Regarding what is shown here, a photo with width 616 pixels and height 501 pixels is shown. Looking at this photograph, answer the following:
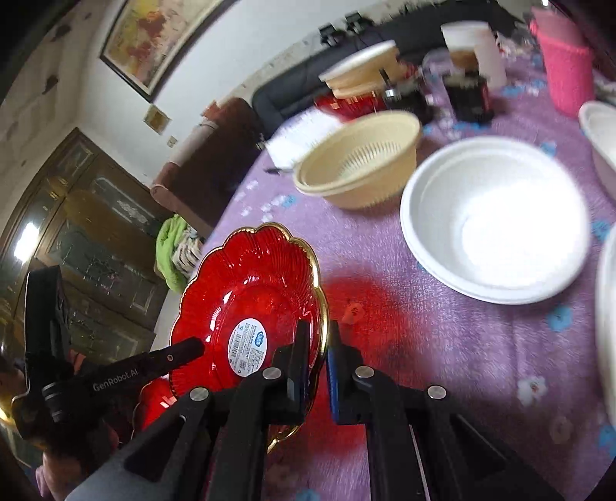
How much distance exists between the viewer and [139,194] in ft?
8.088

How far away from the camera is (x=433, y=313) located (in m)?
0.143

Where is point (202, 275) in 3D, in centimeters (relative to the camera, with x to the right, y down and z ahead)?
(-9.7, 1.0, 19.0)

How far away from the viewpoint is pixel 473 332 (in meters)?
0.120

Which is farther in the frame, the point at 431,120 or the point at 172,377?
the point at 431,120

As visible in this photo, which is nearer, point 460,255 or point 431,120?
point 460,255

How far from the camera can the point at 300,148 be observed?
15.78 inches

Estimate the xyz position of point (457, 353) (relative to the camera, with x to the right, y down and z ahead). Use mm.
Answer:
(88, 55, 119)

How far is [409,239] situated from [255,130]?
1644 millimetres

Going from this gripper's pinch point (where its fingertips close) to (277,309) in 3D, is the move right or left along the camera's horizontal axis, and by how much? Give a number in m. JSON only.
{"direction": "left", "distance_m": 0.026}

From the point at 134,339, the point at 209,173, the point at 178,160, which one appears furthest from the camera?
the point at 134,339

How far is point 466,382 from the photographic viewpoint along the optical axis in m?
0.107

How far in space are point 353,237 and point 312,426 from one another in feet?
0.547

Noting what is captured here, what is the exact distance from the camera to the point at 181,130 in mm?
1785

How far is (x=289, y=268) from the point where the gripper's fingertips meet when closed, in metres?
0.044

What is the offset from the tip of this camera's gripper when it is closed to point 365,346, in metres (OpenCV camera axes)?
(0.036, 0.021, 0.031)

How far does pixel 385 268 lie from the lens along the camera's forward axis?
7.18 inches

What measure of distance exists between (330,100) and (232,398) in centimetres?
43.4

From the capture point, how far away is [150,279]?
8.368 feet

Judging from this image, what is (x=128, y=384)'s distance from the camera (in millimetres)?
85

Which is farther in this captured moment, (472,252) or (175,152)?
(175,152)

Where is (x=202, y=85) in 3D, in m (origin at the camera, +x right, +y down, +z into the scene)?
(-0.895, -1.436, 1.342)

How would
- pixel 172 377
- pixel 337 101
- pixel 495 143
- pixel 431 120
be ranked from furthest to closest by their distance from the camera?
pixel 337 101
pixel 431 120
pixel 172 377
pixel 495 143

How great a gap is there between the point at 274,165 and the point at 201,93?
1.785 m

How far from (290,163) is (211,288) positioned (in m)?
0.278

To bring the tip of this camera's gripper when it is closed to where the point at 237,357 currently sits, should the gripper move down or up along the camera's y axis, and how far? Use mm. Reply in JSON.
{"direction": "down", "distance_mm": 30}

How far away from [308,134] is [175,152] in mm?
1119
